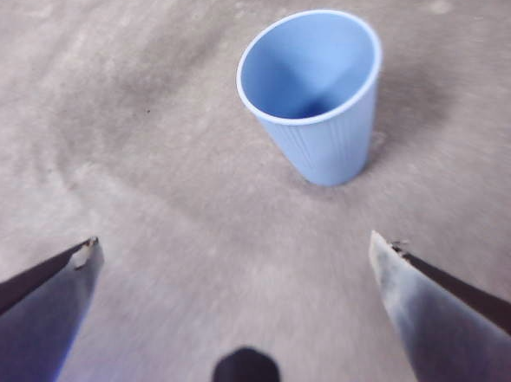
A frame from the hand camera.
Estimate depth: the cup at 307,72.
0.278 meters

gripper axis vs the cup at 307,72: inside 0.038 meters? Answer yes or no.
no

